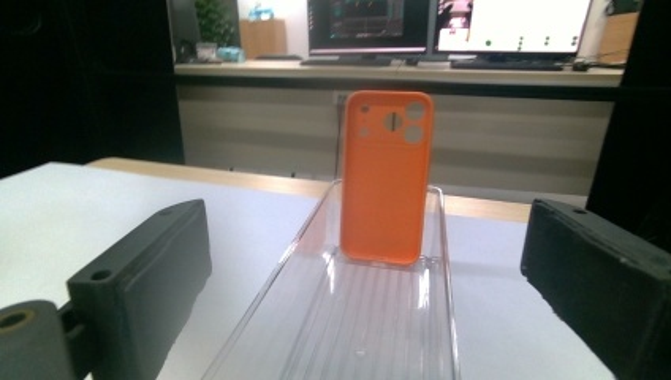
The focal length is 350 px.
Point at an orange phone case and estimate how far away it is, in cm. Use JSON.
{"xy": [388, 116], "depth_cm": 29.9}
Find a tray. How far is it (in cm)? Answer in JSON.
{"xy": [348, 319], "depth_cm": 26.1}
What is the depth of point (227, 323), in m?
0.258
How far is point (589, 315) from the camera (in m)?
0.073
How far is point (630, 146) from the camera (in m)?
1.004
